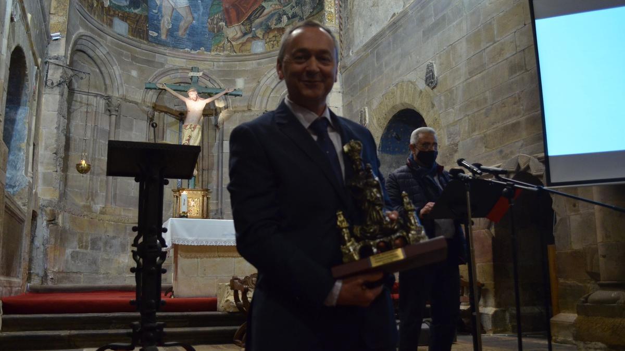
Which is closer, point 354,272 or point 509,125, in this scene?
point 354,272

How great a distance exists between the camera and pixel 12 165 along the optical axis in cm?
741

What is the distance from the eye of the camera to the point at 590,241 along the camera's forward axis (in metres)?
5.14

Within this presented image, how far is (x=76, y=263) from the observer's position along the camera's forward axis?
9.95 meters

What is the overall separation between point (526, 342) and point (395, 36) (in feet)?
17.8

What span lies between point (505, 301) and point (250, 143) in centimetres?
604

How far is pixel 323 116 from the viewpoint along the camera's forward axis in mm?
1383

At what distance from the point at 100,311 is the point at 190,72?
733 cm

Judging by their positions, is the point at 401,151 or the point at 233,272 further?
the point at 401,151

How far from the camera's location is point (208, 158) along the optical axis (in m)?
12.6

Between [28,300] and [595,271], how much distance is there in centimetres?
530

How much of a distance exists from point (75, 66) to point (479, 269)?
8.56 m

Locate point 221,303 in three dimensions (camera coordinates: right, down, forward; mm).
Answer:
(-910, 1281, 5418)

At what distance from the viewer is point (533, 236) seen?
701 centimetres

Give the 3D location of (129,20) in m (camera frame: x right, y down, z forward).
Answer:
(-3.99, -3.40, 11.90)

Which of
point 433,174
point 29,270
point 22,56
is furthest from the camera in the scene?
point 29,270

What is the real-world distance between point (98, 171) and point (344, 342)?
10.8 metres

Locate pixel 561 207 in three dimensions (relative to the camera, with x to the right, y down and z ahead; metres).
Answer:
(2.59, 0.34, 5.66)

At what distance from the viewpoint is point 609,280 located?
15.2 ft

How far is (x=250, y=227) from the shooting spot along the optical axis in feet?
3.88

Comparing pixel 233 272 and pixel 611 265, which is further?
pixel 233 272

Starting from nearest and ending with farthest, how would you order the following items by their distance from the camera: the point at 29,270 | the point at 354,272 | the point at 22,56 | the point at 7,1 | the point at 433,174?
the point at 354,272
the point at 433,174
the point at 7,1
the point at 22,56
the point at 29,270

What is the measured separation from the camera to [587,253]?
16.6 feet
